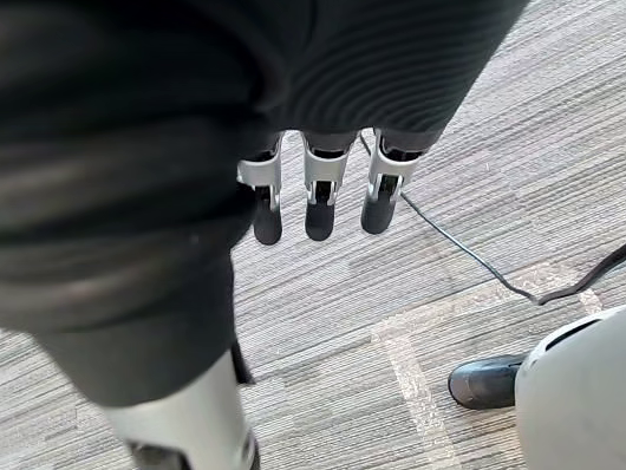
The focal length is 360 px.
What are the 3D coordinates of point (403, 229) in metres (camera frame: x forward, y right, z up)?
(0.617, 0.153, 0.008)

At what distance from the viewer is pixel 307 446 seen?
1.911ft

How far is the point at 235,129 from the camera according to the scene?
0.06 meters

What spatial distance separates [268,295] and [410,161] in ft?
1.88

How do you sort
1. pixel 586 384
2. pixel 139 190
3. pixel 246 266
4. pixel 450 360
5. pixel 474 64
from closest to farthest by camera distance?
pixel 139 190
pixel 474 64
pixel 586 384
pixel 450 360
pixel 246 266

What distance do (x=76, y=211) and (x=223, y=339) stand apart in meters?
0.03

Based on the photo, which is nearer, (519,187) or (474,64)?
(474,64)

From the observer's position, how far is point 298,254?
2.206 feet

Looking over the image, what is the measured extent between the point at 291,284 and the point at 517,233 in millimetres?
380

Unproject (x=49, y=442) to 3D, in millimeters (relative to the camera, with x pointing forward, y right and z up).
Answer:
(775, -604, -474)

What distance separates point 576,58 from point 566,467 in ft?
2.19

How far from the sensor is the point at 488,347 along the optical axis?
53.4cm

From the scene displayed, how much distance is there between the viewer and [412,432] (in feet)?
1.76

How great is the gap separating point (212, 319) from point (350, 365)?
575 mm

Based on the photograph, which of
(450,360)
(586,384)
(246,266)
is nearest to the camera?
(586,384)

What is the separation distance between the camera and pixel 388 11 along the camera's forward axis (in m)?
0.06

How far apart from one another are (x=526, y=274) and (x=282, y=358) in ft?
1.36

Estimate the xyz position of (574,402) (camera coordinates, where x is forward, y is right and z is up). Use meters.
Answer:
(0.134, 0.098, -0.063)

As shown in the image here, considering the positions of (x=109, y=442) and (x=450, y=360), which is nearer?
(x=450, y=360)

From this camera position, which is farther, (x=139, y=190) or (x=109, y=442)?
(x=109, y=442)

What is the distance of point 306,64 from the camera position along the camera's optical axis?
0.07 m

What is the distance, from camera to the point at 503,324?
0.54 meters

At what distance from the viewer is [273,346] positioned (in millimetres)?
644
